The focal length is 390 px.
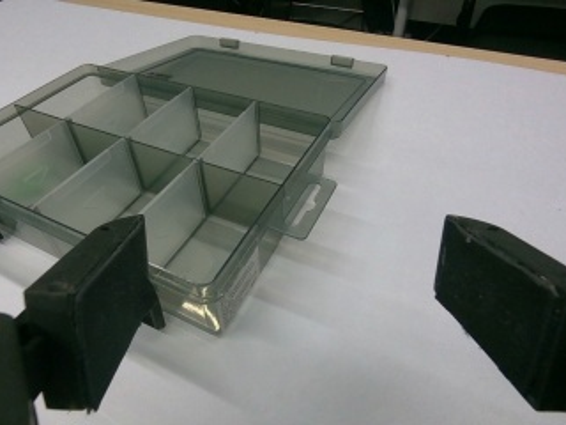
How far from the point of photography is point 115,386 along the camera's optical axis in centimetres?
15.3

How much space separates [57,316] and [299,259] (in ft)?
0.48

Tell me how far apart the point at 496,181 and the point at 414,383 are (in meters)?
0.15

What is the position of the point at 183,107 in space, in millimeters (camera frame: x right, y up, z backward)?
(-65, 68, -245)

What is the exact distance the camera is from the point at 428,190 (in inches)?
9.38

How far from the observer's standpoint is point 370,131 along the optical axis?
0.28m

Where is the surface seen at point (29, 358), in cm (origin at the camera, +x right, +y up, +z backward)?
(-4.0, -2.3, -5.8)

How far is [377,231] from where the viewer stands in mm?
215

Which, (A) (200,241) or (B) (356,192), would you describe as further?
(B) (356,192)

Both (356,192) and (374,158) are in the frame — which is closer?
(356,192)

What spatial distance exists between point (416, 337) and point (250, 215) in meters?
0.10

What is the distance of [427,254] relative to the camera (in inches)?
8.03

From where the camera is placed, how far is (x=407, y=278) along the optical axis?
7.58 inches

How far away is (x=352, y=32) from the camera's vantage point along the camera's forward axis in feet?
1.56

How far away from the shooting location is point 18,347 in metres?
0.05

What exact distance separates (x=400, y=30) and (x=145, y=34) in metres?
1.39

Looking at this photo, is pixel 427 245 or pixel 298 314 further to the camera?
pixel 427 245
